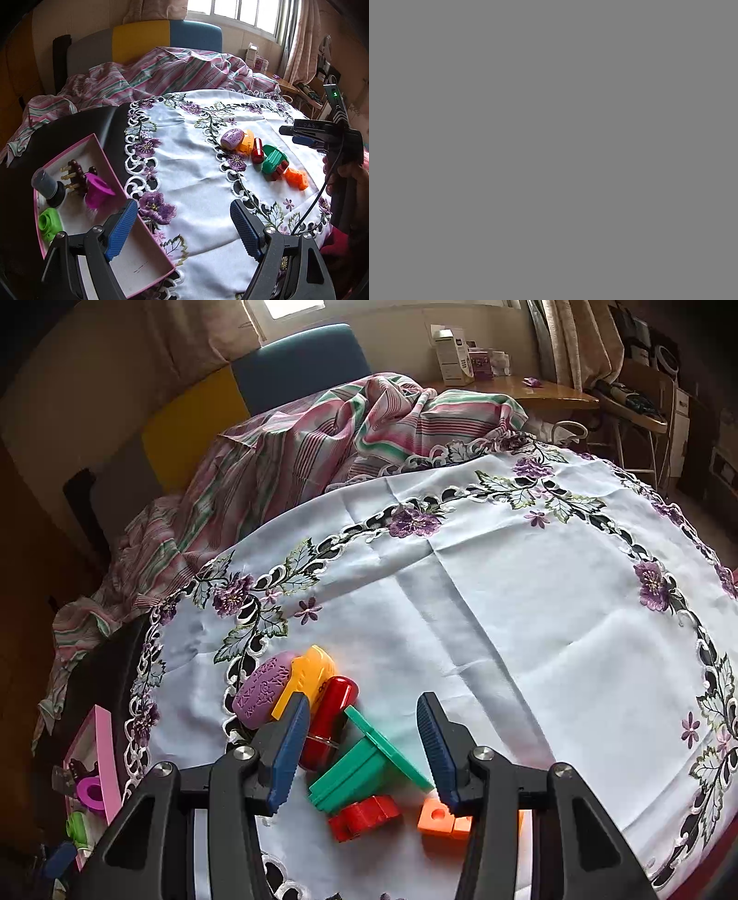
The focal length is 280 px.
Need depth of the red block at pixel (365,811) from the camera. 13 centimetres.
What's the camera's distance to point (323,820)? 16 centimetres.
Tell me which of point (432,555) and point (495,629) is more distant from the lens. Point (432,555).
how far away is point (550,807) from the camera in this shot 5 centimetres.
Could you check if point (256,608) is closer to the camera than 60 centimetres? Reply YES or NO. YES.
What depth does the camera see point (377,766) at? 15 centimetres.
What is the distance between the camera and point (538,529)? 25 centimetres.
